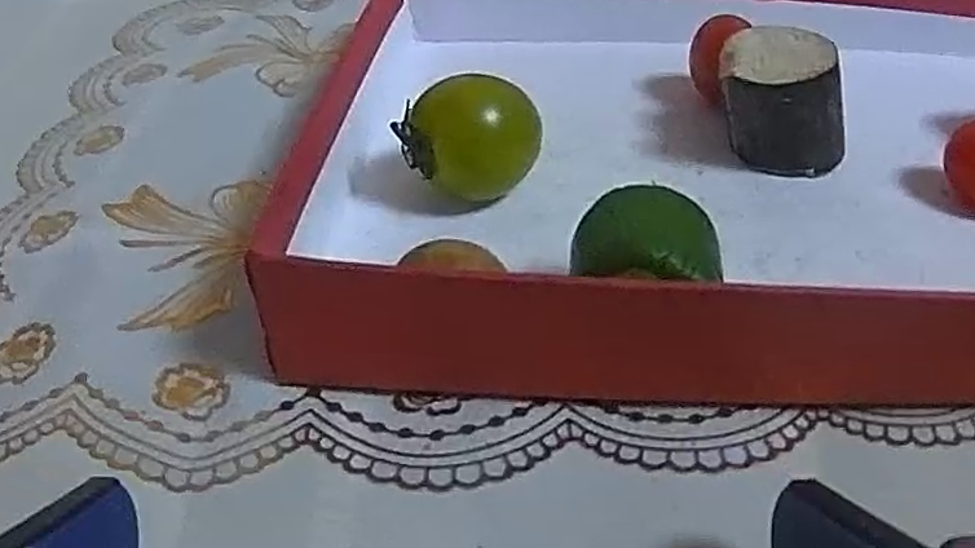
Operator: Does a 70 millimeters opening suffice to grasp the green tomato at x=471, y=132 across its width? True or false?
Robot: true
Operator: Camera distance of the tray, in mm? No need to be exact.
Robot: roughly 166 millimeters
Operator: How far into the scene is the green tomato at x=471, y=132, counting from the camera, in mm? No need to be exact.
Robot: roughly 236 millimeters
